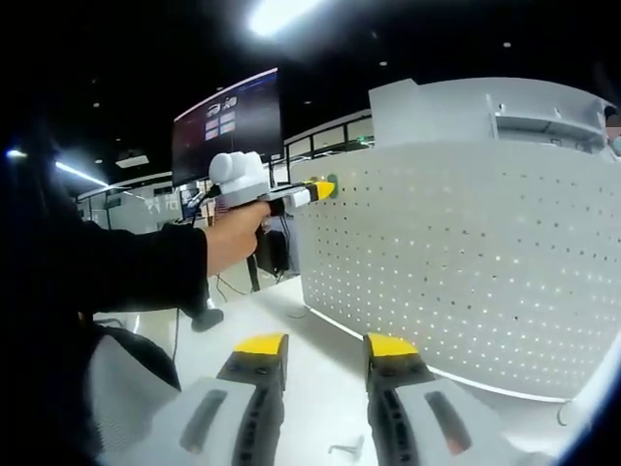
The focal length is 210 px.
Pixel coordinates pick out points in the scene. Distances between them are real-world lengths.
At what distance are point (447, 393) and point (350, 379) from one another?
1.046 ft

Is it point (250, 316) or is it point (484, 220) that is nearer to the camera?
point (484, 220)

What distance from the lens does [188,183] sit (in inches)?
28.72

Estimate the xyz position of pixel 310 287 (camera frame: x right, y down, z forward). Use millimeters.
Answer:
(-27, 123, 500)

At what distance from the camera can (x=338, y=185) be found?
1.182 feet

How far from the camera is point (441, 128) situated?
208.5 cm

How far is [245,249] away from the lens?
280mm

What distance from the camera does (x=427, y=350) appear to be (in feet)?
0.92

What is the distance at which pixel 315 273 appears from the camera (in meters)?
0.47

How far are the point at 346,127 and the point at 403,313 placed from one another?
4.31 meters

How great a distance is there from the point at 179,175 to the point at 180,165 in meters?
0.05

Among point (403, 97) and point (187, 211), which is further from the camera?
point (187, 211)

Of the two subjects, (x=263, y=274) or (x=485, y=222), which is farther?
(x=263, y=274)

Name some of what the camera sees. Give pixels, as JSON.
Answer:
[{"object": "white table", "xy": [291, 340]}]

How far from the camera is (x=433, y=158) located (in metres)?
0.22

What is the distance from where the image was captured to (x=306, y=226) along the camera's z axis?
460 mm

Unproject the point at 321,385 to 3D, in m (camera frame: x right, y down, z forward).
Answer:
(-0.001, 0.254, 0.288)

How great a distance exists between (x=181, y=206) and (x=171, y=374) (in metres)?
5.50
